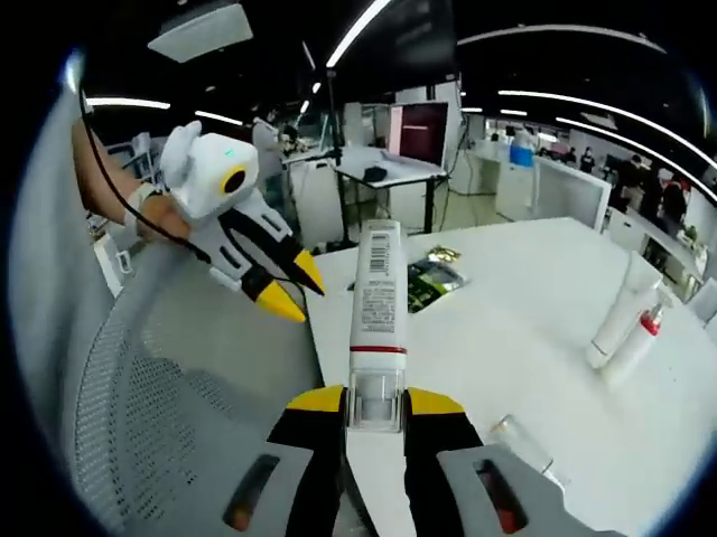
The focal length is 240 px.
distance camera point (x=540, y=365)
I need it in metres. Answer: 0.260 m.
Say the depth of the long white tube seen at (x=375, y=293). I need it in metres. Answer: 0.123 m.
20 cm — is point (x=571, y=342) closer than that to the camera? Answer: Nope.
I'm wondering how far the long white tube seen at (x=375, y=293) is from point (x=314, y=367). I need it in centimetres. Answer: 23.1 cm.
